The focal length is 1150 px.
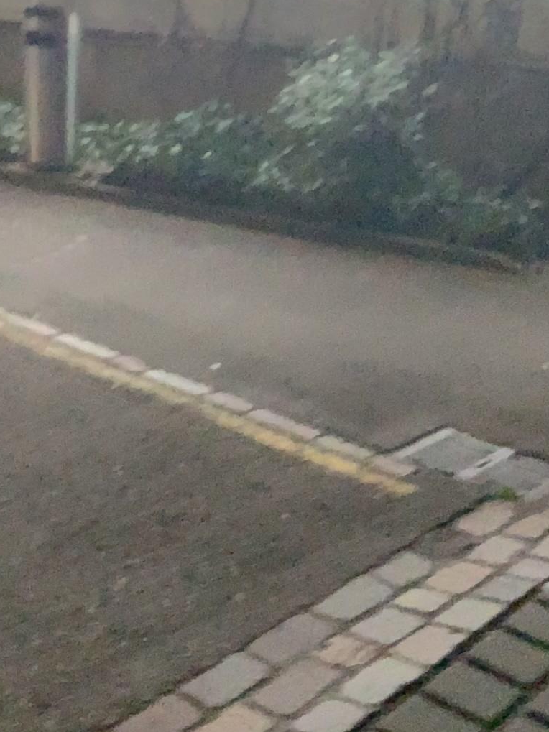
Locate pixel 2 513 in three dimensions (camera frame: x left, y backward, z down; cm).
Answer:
(76, -320, 41)

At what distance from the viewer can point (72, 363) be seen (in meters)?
4.46

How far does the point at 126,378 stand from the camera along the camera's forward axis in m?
4.33

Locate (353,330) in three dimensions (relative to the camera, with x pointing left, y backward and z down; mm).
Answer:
(-335, -4945, -150)

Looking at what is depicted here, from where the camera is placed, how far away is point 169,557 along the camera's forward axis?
3.09m

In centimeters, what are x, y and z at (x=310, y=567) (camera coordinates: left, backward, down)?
(-10, -312, 55)

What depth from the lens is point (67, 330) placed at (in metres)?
4.80

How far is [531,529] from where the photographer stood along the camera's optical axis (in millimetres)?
3473

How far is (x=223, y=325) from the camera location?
16.1ft

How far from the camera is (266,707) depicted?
2.47m

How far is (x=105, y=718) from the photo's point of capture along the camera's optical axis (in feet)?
7.81

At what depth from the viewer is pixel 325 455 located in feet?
12.7
